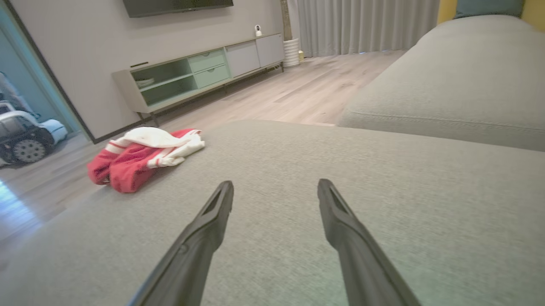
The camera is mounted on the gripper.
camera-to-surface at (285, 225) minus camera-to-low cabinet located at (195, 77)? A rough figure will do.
-74 inches
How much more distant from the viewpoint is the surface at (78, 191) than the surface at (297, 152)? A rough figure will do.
34 inches
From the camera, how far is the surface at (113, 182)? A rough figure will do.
11 inches
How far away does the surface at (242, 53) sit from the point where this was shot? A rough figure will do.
94 inches
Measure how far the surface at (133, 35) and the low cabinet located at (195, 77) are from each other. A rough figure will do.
25 inches
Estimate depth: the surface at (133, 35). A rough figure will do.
73 inches
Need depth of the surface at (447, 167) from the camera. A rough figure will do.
8 inches
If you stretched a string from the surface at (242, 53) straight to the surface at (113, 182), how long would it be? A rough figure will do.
98 inches
